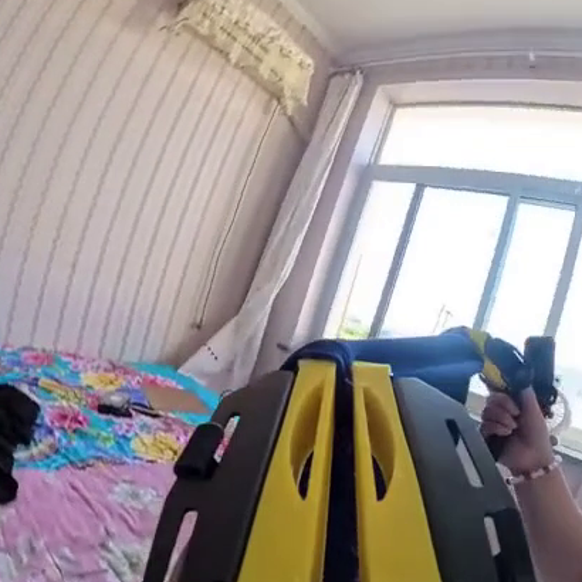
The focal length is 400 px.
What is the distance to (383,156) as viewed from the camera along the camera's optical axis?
2950 millimetres

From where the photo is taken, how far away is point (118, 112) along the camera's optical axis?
6.776 feet

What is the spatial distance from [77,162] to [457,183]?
2262 mm

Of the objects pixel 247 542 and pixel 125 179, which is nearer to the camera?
pixel 247 542

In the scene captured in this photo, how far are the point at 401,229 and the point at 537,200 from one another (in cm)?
92.1

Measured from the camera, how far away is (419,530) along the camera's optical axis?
2.47 inches

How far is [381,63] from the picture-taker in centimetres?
282.1

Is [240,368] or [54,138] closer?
[54,138]

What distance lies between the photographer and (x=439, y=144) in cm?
267.5

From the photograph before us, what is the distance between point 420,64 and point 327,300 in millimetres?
1875

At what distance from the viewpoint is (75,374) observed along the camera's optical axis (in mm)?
1806

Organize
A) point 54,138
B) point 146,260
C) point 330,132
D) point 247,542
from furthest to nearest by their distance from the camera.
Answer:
point 330,132, point 146,260, point 54,138, point 247,542

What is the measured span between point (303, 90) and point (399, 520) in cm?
300.4

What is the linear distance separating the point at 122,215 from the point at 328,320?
1.504 m

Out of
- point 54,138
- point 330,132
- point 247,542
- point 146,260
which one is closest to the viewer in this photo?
point 247,542

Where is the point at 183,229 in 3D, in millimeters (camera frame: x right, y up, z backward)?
(-684, 401, -2531)

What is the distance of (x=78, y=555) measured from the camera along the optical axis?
67.2 cm

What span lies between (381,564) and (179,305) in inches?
104.95

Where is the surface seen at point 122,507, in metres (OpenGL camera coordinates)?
(-0.459, -0.538, -0.900)

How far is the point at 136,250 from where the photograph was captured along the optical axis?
7.658 ft

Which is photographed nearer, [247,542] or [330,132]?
[247,542]

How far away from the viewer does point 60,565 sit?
621 mm

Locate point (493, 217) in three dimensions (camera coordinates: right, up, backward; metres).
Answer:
(1.212, 0.483, -2.233)
